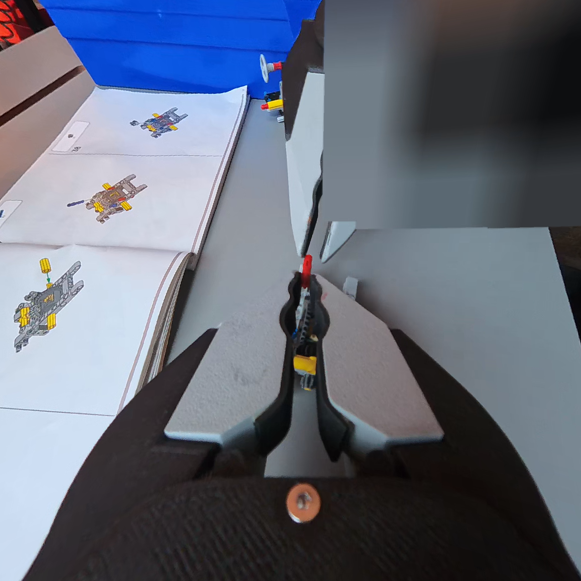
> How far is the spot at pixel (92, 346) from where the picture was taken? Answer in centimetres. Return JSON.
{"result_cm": 18.2}
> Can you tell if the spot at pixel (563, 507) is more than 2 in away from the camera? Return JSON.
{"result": true}
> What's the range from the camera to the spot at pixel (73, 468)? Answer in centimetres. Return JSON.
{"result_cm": 14.8}
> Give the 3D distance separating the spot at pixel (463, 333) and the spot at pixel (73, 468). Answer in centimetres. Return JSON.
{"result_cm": 23.4}
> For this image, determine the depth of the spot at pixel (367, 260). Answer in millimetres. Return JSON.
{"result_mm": 219}
